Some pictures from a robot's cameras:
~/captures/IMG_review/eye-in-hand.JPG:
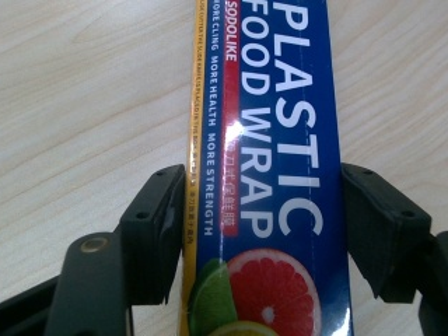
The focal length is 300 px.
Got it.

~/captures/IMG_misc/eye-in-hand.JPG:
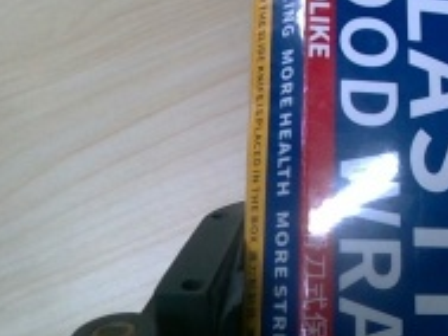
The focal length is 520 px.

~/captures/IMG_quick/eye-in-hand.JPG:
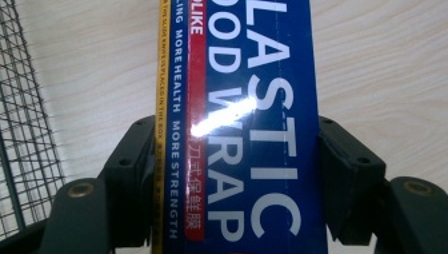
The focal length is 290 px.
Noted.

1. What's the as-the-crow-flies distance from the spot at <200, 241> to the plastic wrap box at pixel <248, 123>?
around 3.6 centimetres
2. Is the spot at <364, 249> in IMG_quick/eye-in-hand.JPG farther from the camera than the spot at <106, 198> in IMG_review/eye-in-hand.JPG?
yes
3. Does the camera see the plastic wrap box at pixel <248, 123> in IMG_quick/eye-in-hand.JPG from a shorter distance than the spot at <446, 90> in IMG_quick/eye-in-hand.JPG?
yes
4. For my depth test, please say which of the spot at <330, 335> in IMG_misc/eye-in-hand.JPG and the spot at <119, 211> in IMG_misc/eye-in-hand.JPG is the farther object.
the spot at <119, 211> in IMG_misc/eye-in-hand.JPG
